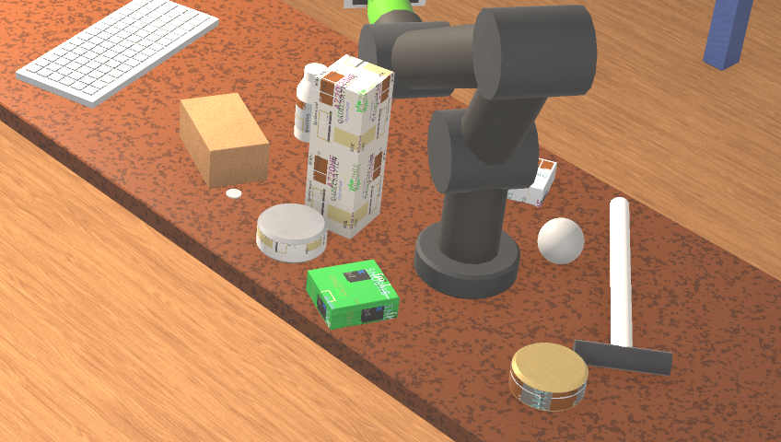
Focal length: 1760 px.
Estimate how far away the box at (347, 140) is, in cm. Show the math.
Physical size ≈ 21.8 cm
Edge pixels: (337, 233), (356, 58)
Apparent size = sqrt((356 - 337)^2 + (233 - 58)^2) = 176 px
Depth = focal length * physical size / apparent size = 1760 * 21.8 / 176 = 218.0 cm
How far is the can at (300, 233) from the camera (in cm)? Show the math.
Physical size ≈ 8.2 cm
Edge pixels: (257, 233), (326, 233)
Apparent size = 326 - 257 = 69 px
Depth = focal length * physical size / apparent size = 1760 * 8.2 / 69 = 209.2 cm
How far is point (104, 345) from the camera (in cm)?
296.7
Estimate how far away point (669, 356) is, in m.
1.980
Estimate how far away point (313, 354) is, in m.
2.999
